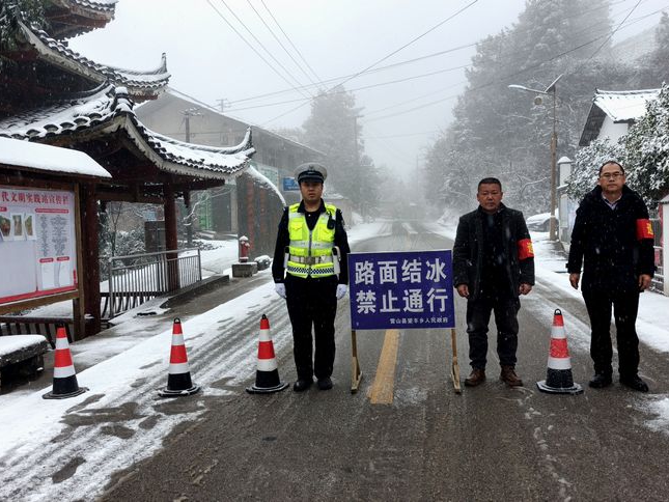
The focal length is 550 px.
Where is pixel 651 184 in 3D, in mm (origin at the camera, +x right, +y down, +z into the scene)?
(6516, -1372, 10938)

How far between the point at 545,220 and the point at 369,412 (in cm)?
3399

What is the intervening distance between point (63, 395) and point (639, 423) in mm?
4868

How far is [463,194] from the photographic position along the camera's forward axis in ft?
165

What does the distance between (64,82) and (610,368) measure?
456 inches

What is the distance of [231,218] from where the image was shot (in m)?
33.7

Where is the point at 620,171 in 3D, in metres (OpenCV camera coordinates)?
(2.50, -0.69, 4.67)

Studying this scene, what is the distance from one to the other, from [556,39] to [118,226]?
120 ft

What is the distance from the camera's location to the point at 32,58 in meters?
9.25

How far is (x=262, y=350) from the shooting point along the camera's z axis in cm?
500

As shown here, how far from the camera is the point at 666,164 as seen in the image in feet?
25.1

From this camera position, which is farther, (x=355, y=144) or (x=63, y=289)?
(x=355, y=144)

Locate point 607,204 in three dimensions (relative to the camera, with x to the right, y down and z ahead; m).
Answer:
(2.44, -0.41, 4.78)

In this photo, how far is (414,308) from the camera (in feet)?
16.7

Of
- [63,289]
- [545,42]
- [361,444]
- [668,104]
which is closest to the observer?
[361,444]

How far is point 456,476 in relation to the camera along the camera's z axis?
10.5 ft

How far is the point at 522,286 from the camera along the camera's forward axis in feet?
16.0

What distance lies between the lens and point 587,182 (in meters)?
19.9

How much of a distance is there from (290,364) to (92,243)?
4.64 m

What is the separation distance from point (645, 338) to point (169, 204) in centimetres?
1079

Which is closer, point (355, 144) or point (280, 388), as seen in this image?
point (280, 388)

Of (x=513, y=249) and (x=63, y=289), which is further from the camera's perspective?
(x=63, y=289)

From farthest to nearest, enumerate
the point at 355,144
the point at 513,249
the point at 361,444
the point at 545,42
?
the point at 355,144, the point at 545,42, the point at 513,249, the point at 361,444
